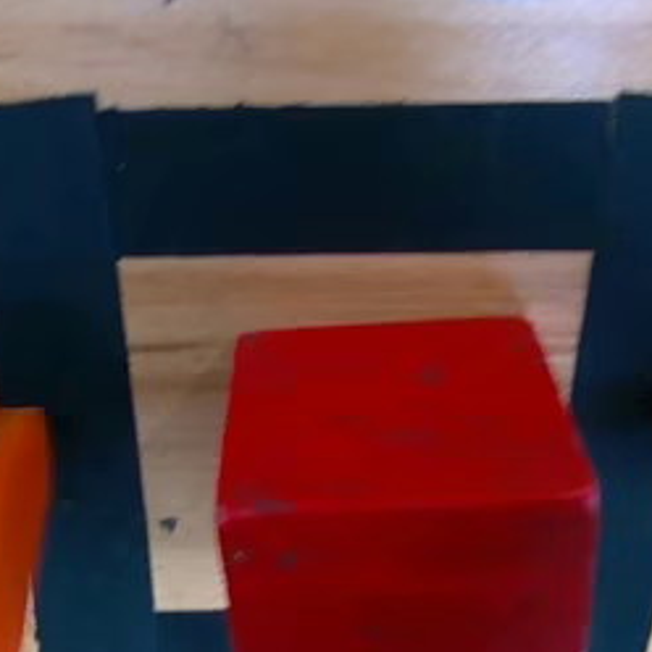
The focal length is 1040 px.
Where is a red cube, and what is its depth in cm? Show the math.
Location: (403, 487)
Edges: (216, 523), (597, 503)
Span in pixels = √((597 − 216)² + (523 − 503)²) = 382 px
Real span ≈ 3.9 cm
Depth = focal length × real span ÷ span in pixels = 1040 × 3.9 ÷ 382 = 10.6 cm
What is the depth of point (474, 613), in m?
0.111
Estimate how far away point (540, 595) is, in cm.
11.0
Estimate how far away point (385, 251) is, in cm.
13.6
